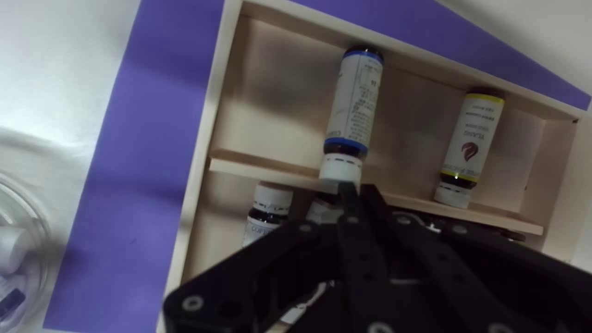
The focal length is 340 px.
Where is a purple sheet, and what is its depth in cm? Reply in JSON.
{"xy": [109, 286], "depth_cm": 19.1}
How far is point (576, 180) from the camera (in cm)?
24.3
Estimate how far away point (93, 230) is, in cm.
18.5
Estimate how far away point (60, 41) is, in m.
0.168
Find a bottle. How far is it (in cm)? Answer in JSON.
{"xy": [482, 107], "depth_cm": 21.6}
